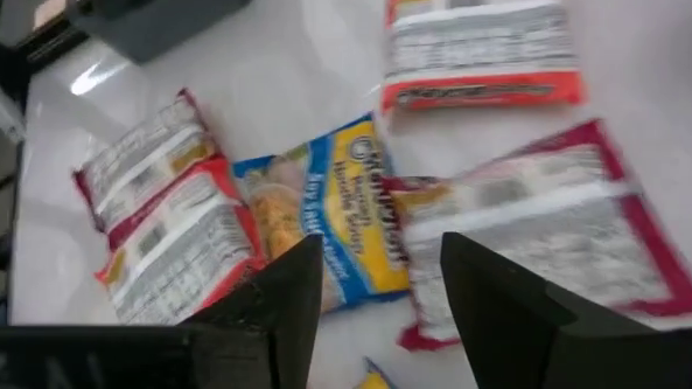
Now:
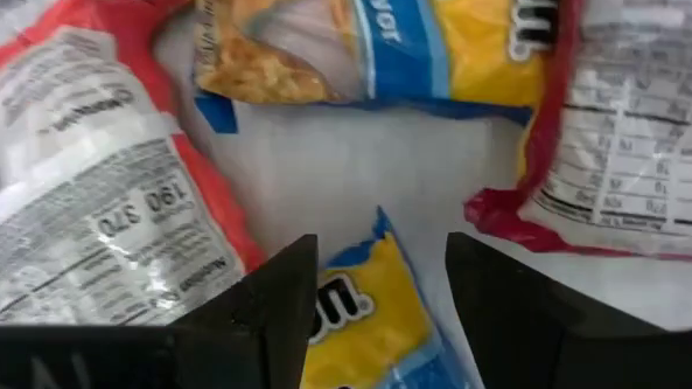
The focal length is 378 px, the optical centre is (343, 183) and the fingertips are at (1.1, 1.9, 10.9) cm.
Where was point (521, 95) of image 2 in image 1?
[402, 284]
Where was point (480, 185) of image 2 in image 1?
[400, 328]
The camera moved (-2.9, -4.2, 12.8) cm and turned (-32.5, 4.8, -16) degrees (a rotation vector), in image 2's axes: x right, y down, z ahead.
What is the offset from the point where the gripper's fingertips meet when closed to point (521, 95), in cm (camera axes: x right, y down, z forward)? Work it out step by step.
Match in image 1: (402, 284)
Lens distortion: small
Corrected for the turn = (402, 284) rotated by (32.5, -4.8, 16) degrees = (370, 74)
Shift in x = 370 − 521 = -151 px
Pixels from centre = 370 − 343 = 27 px
Depth = (focal length × move right − pixels from centre × move ahead) / shift = (378 × (-2.9) − 27 × 12.8) / (-151) = (-1096.2 − 345.6) / (-151) = -1441.8 / (-151) = 9.5 cm
Right of the camera = (x − centre x) × depth / focal length = (521 − 343) × 9.5 / 378 = 4.5 cm
Down from the camera = (y − centre y) × depth / focal length = (95 − 183) × 9.5 / 378 = -2.2 cm
From the fingertips = (right, down, depth) − fingertips = (4.5, -2.2, 9.5) − (1.1, 1.9, 10.9) = (3.4, -4.1, -1.4) cm
Between the fingers? no
